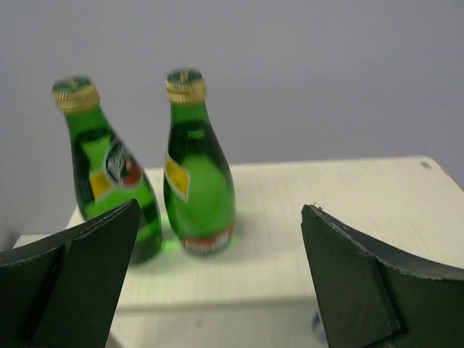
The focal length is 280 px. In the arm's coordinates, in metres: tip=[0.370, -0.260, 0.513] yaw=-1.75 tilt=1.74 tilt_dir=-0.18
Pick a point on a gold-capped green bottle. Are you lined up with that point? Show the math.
Gold-capped green bottle: at (199, 184)
Going straight down, the gripper lands at: (220, 328)
Offset right in the picture: about -0.020 m
Offset up in the picture: about 0.067 m
Picture right, in the arm's axes = (cos(yaw), sin(yaw)) = (cos(-1.75), sin(-1.75)) = (-0.178, -0.984)
Picture up, in the arm's axes = (-sin(yaw), cos(yaw)) = (0.984, -0.178)
Move = offset right * picture right + offset up * picture up = -0.020 * (-0.178, -0.984) + 0.067 * (0.984, -0.178) = (0.069, 0.008) m
Target = tip + move = (0.370, -0.260) + (0.069, 0.008) = (0.439, -0.252) m
Distance to move = sqrt(0.069^2 + 0.008^2) = 0.069 m
Lined up (within 0.02 m)? 0.069 >= 0.02, so no
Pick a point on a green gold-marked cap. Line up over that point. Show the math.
Green gold-marked cap: at (76, 96)
Going straight down, the gripper lands at: (220, 328)
Offset right in the picture: about -0.099 m
Offset up in the picture: about 0.073 m
Picture right, in the arm's axes = (cos(yaw), sin(yaw)) = (cos(-1.75), sin(-1.75)) = (-0.178, -0.984)
Picture up, in the arm's axes = (-sin(yaw), cos(yaw)) = (0.984, -0.178)
Move = offset right * picture right + offset up * picture up = -0.099 * (-0.178, -0.984) + 0.073 * (0.984, -0.178) = (0.089, 0.084) m
Target = tip + move = (0.370, -0.260) + (0.089, 0.084) = (0.459, -0.176) m
Distance to move = sqrt(0.089^2 + 0.084^2) = 0.122 m
Lined up before the move (within 0.02 m)? 0.122 >= 0.02, so no
